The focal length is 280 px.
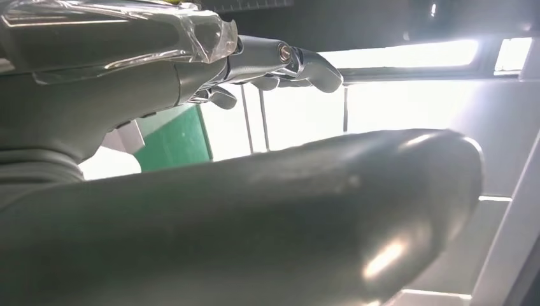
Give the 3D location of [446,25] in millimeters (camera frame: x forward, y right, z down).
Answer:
(231, 150, -107)

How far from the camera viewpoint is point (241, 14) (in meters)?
0.274

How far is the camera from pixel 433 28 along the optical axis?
0.234 meters

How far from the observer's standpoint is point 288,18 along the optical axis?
26.4 centimetres

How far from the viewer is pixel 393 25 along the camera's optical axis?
0.794 ft

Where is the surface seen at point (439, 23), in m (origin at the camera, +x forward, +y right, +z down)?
(0.232, 0.144, -0.109)

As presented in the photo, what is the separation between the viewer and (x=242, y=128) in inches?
91.80

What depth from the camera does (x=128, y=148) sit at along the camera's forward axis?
1.396 ft

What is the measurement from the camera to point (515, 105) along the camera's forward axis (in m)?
1.567

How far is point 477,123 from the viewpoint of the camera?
1671 millimetres

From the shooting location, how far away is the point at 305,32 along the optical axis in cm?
26.6

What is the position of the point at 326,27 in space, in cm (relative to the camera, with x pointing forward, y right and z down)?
(25.8, 5.3, -11.6)
